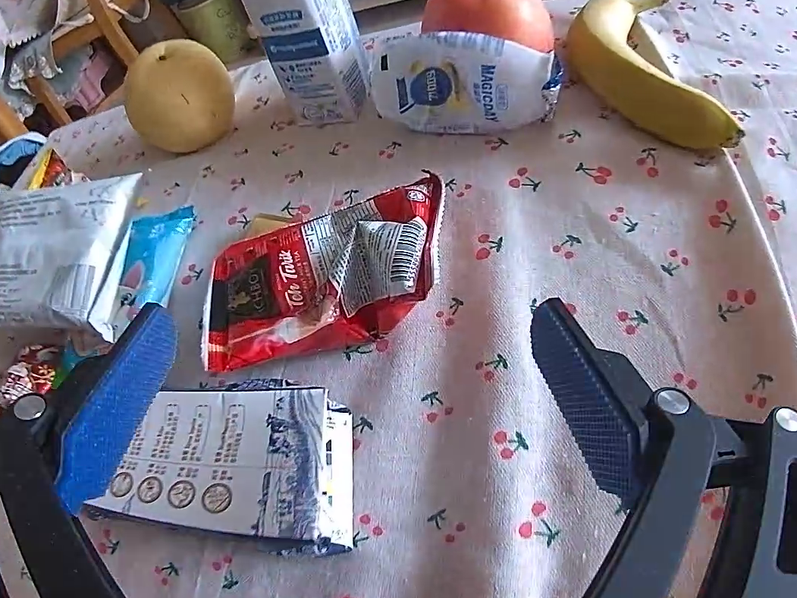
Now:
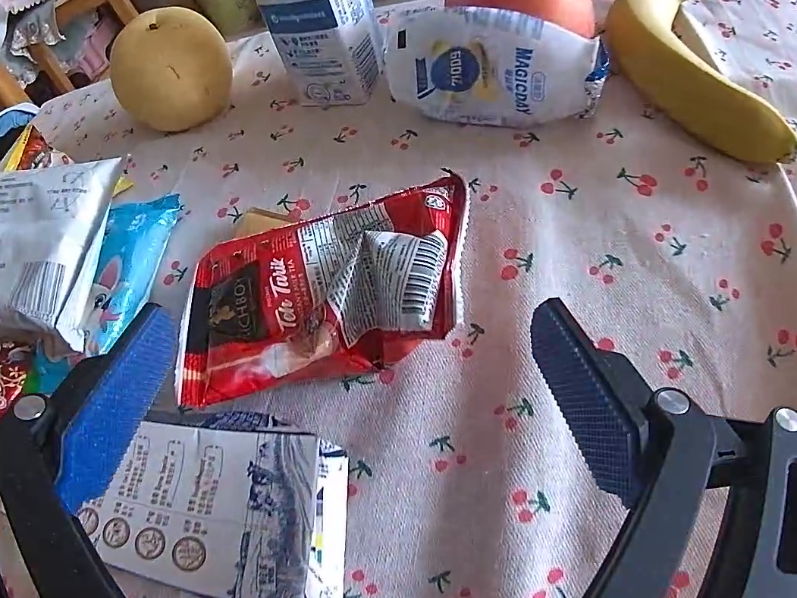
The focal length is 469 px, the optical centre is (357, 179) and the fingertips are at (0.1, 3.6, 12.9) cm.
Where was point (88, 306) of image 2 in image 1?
[115, 304]
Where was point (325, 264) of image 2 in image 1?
[325, 253]
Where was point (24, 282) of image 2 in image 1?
[57, 284]
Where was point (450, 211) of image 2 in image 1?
[429, 203]
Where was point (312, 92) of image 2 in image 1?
[307, 113]
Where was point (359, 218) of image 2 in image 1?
[353, 214]
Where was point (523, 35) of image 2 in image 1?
[487, 53]
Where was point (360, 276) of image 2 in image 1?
[356, 259]
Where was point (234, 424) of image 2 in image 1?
[253, 387]
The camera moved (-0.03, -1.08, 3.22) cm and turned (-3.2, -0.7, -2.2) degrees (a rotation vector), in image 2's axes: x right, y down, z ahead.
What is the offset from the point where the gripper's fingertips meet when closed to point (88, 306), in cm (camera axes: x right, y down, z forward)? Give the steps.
Same point in image 1: (115, 304)
Lens distortion: too large to triangulate
Estimated depth ≈ 18.8 cm
Right of the camera ≈ -12.6 cm
Down from the camera ≈ 5.9 cm
From the fingertips = (right, down, depth) − fingertips = (-12.6, 5.9, 18.8) − (0.1, 3.6, 12.9) = (-12.7, 2.3, 5.9) cm
Is that point where the fingertips would close? no
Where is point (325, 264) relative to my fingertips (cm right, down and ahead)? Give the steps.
Same point in image 1: (325, 253)
Lens distortion: small
With the camera's turn undone = (325, 253) rotated by (3.2, 0.7, 2.2) degrees = (329, 225)
Disparity in y = 225 − 264 = -39 px
Pixels from centre = 225 − 179 = 46 px
Depth = (focal length × move down − pixels from centre × move ahead) / disparity = (469 × (-1.08) − 46 × 3.22) / (-39) = (-506.52 − 148.12) / (-39) = -654.64 / (-39) = 16.8 cm
Right of the camera = (x − centre x) × depth / focal length = (325 − 357) × 16.8 / 469 = -1.1 cm
Down from the camera = (y − centre y) × depth / focal length = (264 − 179) × 16.8 / 469 = 3.0 cm
From the fingertips = (right, down, depth) − fingertips = (-1.1, 3.0, 16.8) − (0.1, 3.6, 12.9) = (-1.2, -0.6, 3.9) cm
Is that point where the fingertips would close? no
